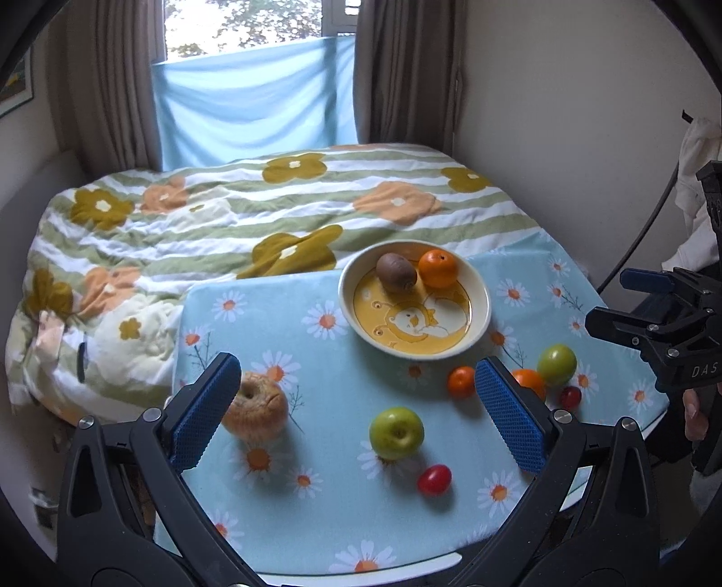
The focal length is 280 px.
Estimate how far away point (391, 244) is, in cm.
41.0
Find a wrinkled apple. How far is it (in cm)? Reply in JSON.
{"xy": [260, 411], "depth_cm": 20.9}
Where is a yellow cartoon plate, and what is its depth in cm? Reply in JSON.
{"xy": [481, 316], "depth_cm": 32.8}
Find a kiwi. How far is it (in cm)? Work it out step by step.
Pixel: (396, 271)
Endpoints: (385, 254), (408, 293)
Size in pixels = sqrt((408 - 385)^2 + (293 - 254)^2) = 45 px
Real size: about 6.2 cm
Distance = focal length * real size / size in pixels = 280 * 6.2 / 45 = 38.6 cm
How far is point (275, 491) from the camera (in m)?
0.20
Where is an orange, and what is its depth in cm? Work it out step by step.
Pixel: (438, 269)
Endpoints: (417, 267), (458, 272)
Size in pixels = sqrt((458 - 417)^2 + (272 - 267)^2) = 41 px
Real size: about 5.7 cm
Distance = focal length * real size / size in pixels = 280 * 5.7 / 41 = 38.9 cm
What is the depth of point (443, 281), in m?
0.36
